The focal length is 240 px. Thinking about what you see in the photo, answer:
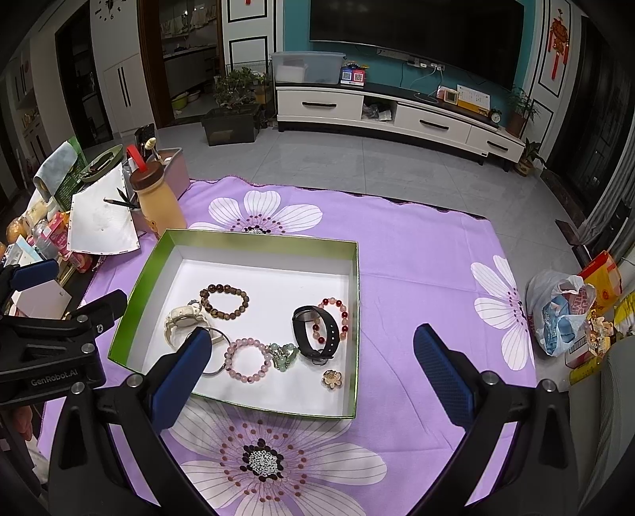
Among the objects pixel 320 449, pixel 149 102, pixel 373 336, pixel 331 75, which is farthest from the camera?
pixel 149 102

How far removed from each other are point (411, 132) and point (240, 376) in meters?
1.813

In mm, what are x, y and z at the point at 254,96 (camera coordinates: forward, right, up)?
(1543, -459, 1243)

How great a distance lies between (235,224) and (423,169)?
4.635 ft

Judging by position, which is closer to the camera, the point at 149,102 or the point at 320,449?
the point at 320,449

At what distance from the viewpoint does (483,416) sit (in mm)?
48

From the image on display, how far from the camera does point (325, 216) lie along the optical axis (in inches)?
17.26

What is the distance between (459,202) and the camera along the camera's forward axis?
1.238 m

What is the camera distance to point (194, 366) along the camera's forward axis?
3.55 inches

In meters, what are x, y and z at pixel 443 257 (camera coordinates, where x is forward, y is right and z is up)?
(0.384, 0.226, 0.001)

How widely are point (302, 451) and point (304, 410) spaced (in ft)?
0.166

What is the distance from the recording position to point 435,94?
145.0 cm

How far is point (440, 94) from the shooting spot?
1416 mm

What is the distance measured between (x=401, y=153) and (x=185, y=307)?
1.684 m

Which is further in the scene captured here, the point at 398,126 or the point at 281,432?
the point at 398,126

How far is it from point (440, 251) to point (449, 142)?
160.7 cm

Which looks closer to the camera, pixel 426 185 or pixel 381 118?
pixel 426 185

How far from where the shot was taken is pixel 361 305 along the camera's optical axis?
327mm

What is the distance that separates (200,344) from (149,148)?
1.267 ft

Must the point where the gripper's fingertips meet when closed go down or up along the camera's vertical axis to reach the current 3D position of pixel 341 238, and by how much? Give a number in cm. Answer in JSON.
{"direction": "up", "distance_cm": 6.9}

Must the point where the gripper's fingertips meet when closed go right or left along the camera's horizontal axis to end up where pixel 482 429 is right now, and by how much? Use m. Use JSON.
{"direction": "right", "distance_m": 0.046}

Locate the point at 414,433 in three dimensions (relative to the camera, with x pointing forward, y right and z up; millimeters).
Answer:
(216, 118, -208)

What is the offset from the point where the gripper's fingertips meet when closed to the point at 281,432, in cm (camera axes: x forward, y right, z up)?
(9.2, -3.8, -15.9)

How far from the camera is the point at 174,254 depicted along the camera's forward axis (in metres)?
0.334

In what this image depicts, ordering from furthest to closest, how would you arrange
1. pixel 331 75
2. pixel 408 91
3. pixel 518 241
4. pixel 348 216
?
pixel 408 91 > pixel 331 75 > pixel 518 241 > pixel 348 216

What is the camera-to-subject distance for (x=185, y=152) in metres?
1.529

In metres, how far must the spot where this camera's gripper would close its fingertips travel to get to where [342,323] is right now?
0.185
